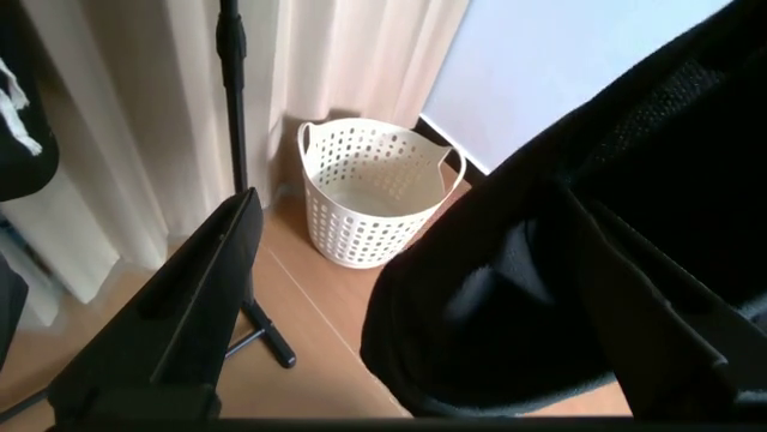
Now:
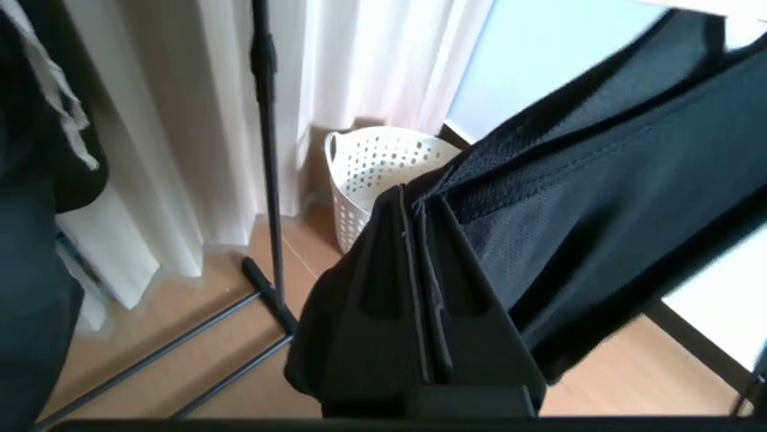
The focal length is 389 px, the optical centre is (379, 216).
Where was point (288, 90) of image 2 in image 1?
[259, 76]
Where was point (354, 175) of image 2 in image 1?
[327, 167]
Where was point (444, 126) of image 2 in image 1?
[419, 120]
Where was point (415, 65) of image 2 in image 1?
[392, 56]
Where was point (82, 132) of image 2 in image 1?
[20, 112]
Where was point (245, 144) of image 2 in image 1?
[213, 131]
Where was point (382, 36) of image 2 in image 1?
[360, 24]
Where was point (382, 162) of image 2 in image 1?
[357, 154]
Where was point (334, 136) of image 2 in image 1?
[308, 126]
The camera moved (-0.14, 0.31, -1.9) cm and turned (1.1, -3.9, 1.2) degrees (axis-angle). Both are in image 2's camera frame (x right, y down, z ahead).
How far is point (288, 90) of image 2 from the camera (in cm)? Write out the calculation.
Match in image 1: (259, 76)
Lens distortion: small
Without the rotation = (259, 76) rotated by (-1.1, 3.9, -1.2) degrees = (285, 89)
Disparity in x = 285 − 288 = -3 px, too small to triangulate
Estimated depth ≈ 91.0 cm
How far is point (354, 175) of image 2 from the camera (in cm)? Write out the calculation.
Match in image 1: (327, 167)
Lens distortion: small
Without the rotation = (327, 167) rotated by (-1.1, 3.9, -1.2) degrees = (353, 176)
Disparity in x = 353 − 354 = -1 px, too small to triangulate
Estimated depth ≈ 128.6 cm
